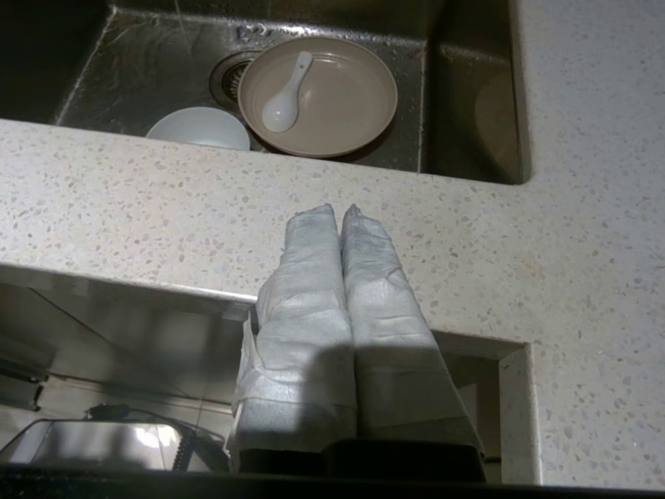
Tell me the distance from the viewpoint to the spot at pixel column 595, row 389. [centimetres] Reply in plain English. Its depth is about 24.8 centimetres.
I need to know if the spot at pixel column 92, row 155 is closer than 16 centimetres to the camera. no
For the spot at pixel column 150, row 53 and the spot at pixel column 617, row 452, which is farther from the camera? Reply in plain English. I think the spot at pixel column 150, row 53.
Not the pixel distance, the real one: how far is the spot at pixel column 595, row 389 from the spot at pixel column 150, row 53? [centimetres] Reply in plain English. Approximately 67.3 centimetres.
